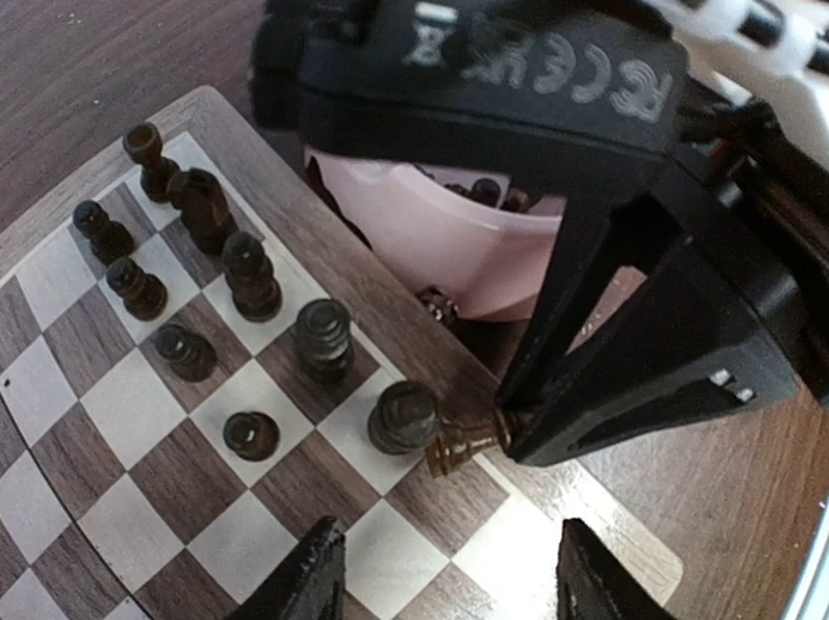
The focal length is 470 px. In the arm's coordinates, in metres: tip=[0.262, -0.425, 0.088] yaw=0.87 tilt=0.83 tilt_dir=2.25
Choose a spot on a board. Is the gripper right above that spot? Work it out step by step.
Board: pixel (123, 513)
Going straight down, the gripper lands at: (420, 521)
Error right in the picture: about -0.098 m
Error up in the picture: about -0.007 m
Picture right, in the arm's axes = (cos(yaw), sin(yaw)) = (cos(0.87), sin(0.87)) = (0.645, 0.764)
Picture up, in the arm's axes = (-sin(yaw), cos(yaw)) = (-0.764, 0.645)
Move = error right * picture right + error up * picture up = -0.098 * (0.645, 0.764) + (-0.007) * (-0.764, 0.645) = (-0.058, -0.079) m
Goal = tip + move = (0.262, -0.425) + (-0.058, -0.079) = (0.204, -0.504) m
Distance to move = sqrt((-0.058)^2 + (-0.079)^2) = 0.098 m
Lined up (within 0.02 m)? 0.098 >= 0.02, so no
